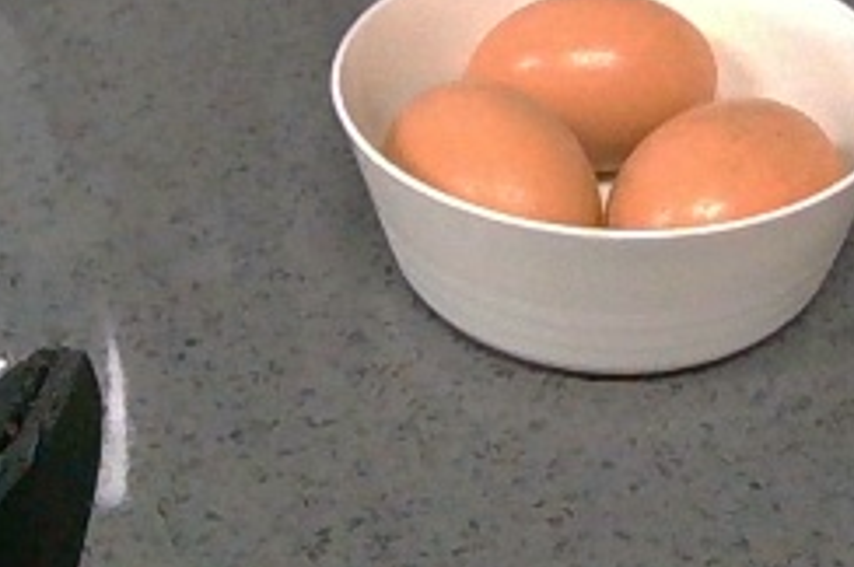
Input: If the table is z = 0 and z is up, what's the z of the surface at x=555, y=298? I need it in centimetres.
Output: Roughly 2.7 cm.
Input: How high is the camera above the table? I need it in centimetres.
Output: Roughly 19.2 cm.
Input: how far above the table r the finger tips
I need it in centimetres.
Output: Roughly 12.2 cm.
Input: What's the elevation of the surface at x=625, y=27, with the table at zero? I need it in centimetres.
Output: Roughly 4.4 cm.
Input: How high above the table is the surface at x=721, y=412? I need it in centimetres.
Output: Roughly 0.0 cm.
